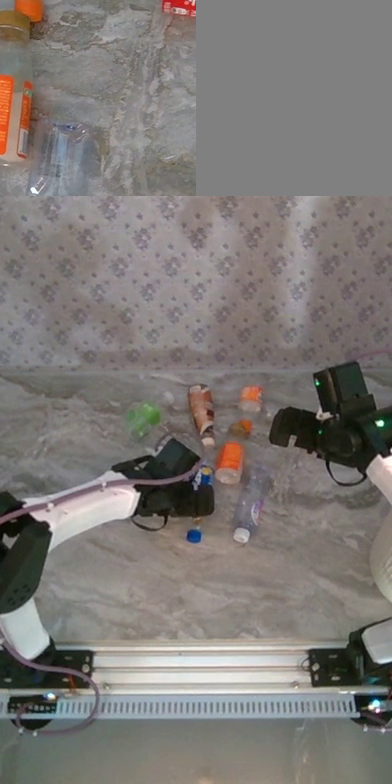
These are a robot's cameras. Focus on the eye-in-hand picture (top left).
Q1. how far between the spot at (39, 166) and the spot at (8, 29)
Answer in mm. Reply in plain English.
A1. A straight line from the spot at (39, 166) to the spot at (8, 29) would be 144mm long.

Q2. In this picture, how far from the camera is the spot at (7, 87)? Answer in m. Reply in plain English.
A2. Measured from the camera, the spot at (7, 87) is 0.321m away.

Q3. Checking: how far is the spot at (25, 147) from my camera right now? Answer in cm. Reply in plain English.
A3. The spot at (25, 147) is at a depth of 32.8cm.

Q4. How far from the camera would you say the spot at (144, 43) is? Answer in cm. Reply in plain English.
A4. Looking through the camera, the spot at (144, 43) is about 36.3cm away.

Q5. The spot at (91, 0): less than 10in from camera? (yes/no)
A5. no

